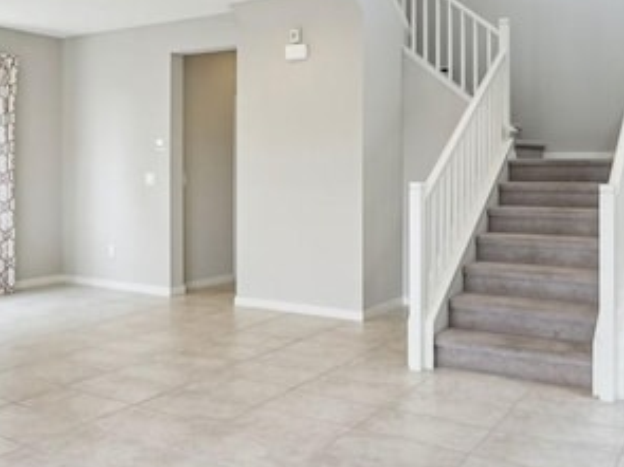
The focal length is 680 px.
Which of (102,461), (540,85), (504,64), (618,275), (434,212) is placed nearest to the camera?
(102,461)

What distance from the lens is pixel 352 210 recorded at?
5.70m

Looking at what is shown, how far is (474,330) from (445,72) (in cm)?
290

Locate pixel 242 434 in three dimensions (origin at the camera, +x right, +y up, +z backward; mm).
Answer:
(-318, -958, -3437)

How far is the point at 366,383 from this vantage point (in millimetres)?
4136

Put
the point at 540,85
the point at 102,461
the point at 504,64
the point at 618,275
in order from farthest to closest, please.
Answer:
the point at 540,85 → the point at 504,64 → the point at 618,275 → the point at 102,461

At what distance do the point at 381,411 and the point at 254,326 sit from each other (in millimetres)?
2174

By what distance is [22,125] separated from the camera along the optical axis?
7.61 metres

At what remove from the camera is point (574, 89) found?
636cm

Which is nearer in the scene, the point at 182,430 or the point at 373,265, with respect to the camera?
the point at 182,430

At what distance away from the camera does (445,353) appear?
4333mm

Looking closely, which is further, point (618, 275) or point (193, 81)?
point (193, 81)

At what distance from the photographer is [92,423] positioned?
3676 millimetres

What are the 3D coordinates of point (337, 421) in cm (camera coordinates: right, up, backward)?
(15, -94, -355)

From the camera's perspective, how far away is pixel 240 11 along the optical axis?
6.16 m

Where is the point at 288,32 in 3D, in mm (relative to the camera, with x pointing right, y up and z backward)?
(-190, 1779, -5892)

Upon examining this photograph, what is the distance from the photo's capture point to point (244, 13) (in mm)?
6146

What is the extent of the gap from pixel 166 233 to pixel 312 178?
1.98 meters

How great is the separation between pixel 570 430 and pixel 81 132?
6279 mm

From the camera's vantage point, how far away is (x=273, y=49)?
6.03 m

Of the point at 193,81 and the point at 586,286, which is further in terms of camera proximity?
the point at 193,81

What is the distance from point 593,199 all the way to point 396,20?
2.36 m

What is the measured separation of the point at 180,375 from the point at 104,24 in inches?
166
